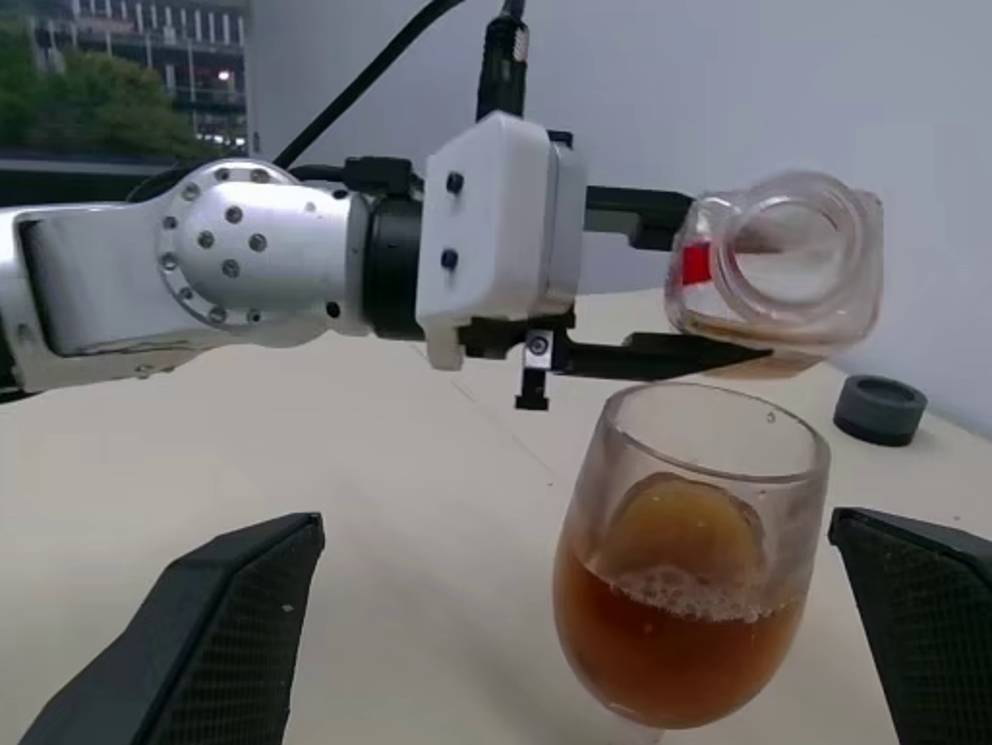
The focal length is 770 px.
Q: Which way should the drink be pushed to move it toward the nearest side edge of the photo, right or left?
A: Right.
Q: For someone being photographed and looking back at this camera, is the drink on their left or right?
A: Left.
